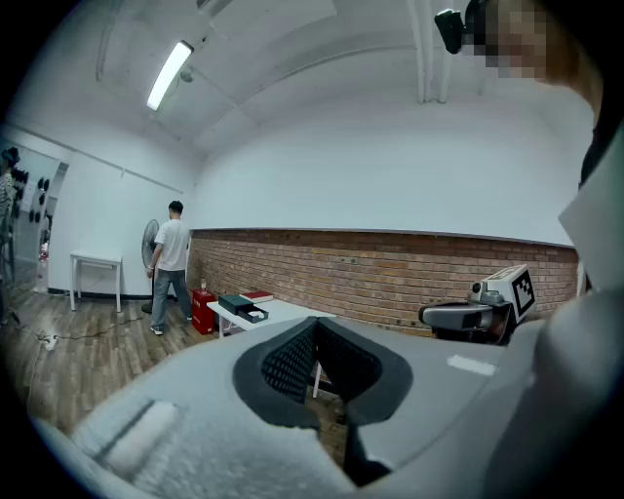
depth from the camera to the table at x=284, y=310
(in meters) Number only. 1.090
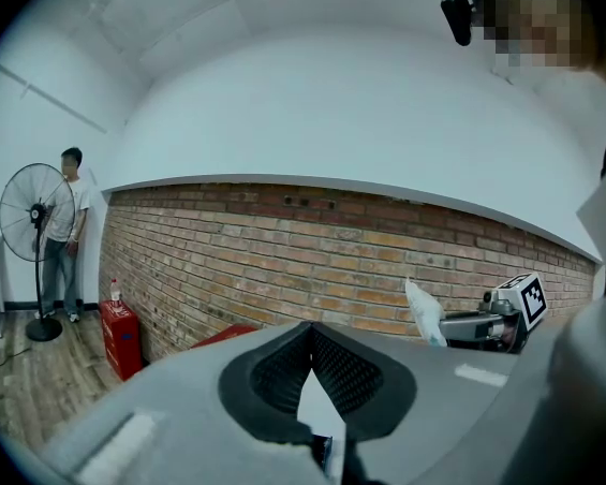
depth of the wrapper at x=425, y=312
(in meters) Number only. 0.181
